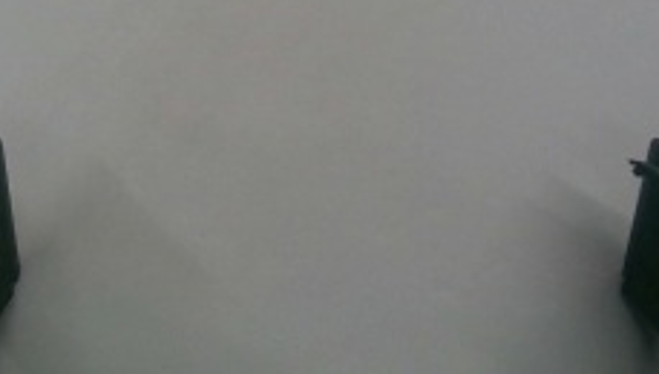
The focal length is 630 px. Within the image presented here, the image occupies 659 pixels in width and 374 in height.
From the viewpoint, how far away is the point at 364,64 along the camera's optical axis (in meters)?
0.11

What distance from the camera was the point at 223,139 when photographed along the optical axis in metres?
0.10

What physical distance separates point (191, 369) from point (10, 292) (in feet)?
0.09

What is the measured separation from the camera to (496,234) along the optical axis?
0.341 feet

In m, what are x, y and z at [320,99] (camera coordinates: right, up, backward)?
(-0.002, 0.015, -0.108)

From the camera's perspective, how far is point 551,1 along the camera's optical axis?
12.1cm

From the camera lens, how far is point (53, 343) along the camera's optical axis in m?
0.09

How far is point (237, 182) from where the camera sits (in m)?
0.10

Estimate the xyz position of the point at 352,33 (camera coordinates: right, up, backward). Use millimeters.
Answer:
(4, 28, -113)

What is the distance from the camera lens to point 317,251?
9.9 centimetres

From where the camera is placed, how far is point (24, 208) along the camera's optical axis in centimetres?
9.8

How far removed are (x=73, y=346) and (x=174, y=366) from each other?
1.6cm

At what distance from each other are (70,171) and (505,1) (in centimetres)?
8.5

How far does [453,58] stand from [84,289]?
0.243ft

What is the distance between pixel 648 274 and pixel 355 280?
0.04 metres

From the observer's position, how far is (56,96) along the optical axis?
4.06 inches

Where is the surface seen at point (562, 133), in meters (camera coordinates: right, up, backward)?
(0.040, 0.009, -0.112)

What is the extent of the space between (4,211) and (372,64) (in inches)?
2.56
